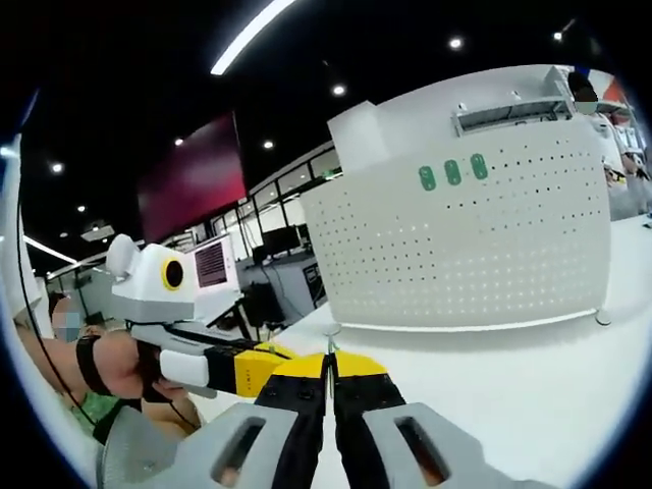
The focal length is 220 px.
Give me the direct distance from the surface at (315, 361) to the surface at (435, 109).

9.9 feet

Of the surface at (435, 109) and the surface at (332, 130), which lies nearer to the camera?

the surface at (435, 109)

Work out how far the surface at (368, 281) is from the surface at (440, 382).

0.9 feet

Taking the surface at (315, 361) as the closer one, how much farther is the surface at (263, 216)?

16.6 feet

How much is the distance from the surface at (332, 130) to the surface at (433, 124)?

4.7 feet

